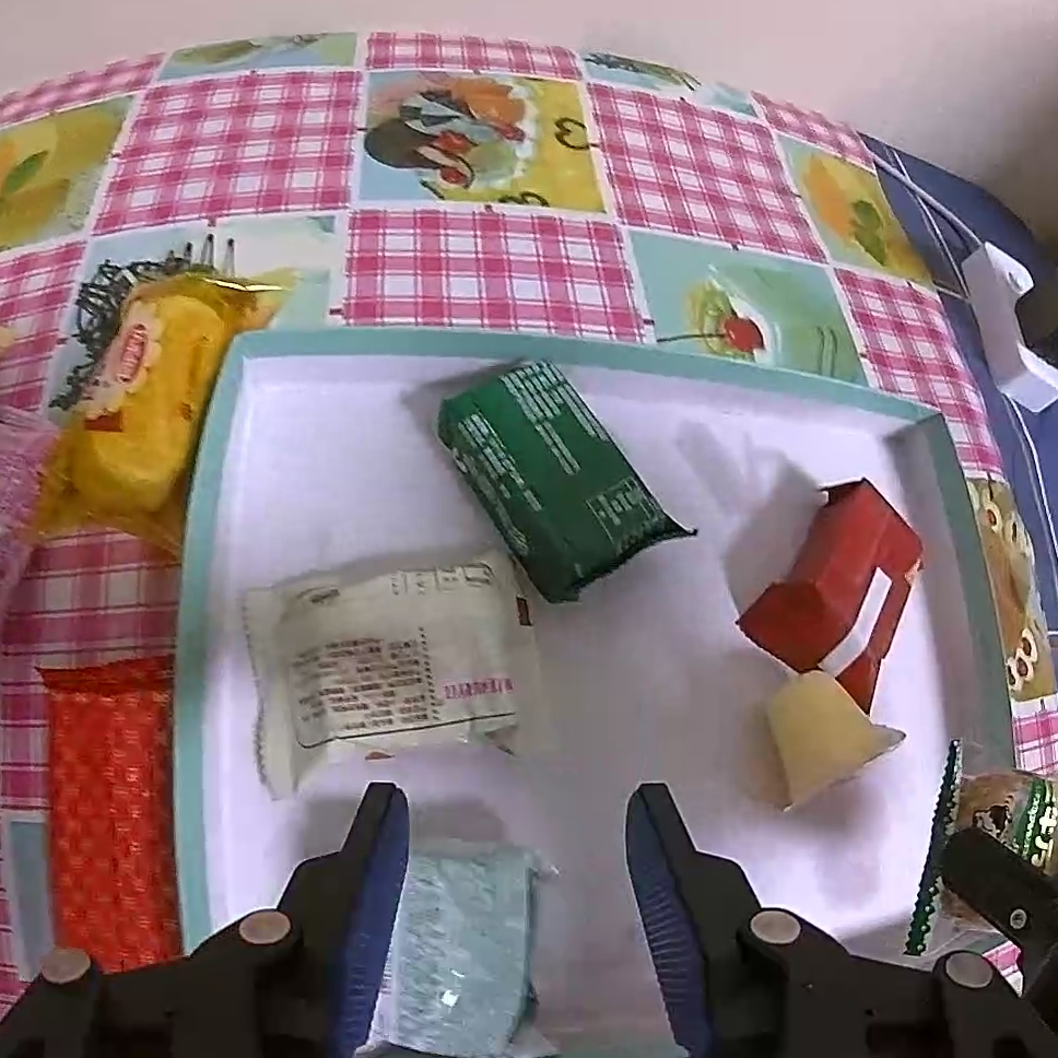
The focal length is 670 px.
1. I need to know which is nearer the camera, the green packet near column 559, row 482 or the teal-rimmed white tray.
the teal-rimmed white tray
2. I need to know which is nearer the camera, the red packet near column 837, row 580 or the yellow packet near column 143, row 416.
the yellow packet
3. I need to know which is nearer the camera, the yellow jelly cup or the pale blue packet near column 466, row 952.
the pale blue packet
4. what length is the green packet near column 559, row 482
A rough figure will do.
76 mm
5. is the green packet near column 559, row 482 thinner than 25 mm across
no
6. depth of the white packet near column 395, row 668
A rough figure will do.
187 mm
